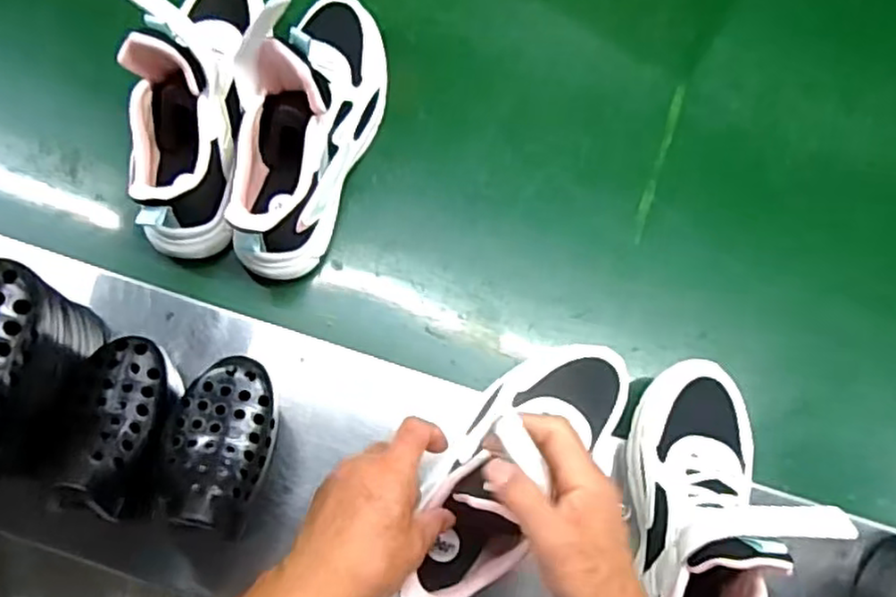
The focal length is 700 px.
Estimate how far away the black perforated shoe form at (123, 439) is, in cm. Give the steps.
Edge pixels: (147, 338), (87, 510)
Real span ≈ 12.8 cm
Apparent span = √((147 - 87)² + (510 - 338)²) = 182 px
Distance from the camera = focal length · real span / apparent span = 700 · 12.8 / 182 = 49.2 cm
